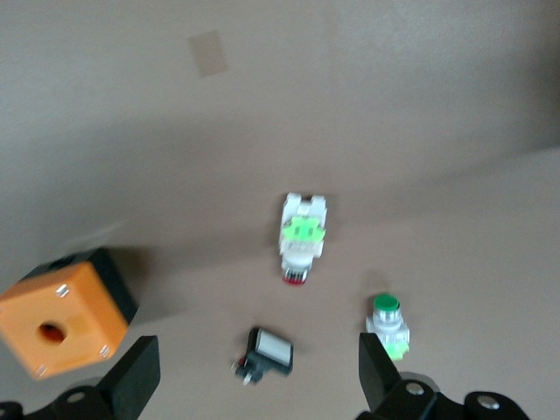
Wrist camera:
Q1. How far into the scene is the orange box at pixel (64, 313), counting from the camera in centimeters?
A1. The orange box at pixel (64, 313) lies at roughly 26.4 cm from the camera.

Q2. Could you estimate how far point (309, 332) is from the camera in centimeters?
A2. The z-distance from the camera to point (309, 332) is 36.2 cm.

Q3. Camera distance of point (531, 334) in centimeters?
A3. Measured from the camera, point (531, 334) is 38.2 cm away.

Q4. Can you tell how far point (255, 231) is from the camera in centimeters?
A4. The estimated depth of point (255, 231) from the camera is 31.6 cm.

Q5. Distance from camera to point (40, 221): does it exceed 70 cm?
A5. no

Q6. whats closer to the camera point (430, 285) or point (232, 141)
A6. Of point (430, 285) and point (232, 141), nearest the camera position is point (232, 141).

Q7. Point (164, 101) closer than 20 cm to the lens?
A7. no

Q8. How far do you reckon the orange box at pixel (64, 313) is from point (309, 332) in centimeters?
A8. Between the orange box at pixel (64, 313) and point (309, 332), the distance is 22.8 cm.

